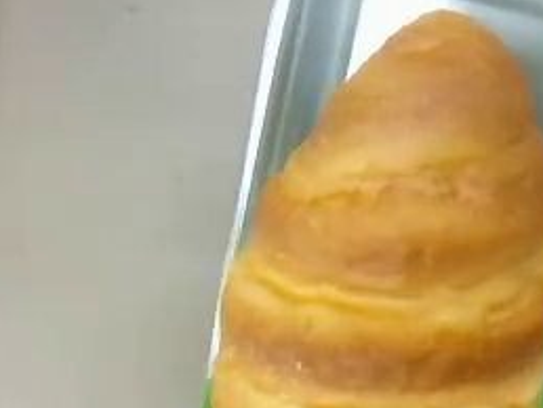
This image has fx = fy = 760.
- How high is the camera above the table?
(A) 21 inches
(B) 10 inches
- B
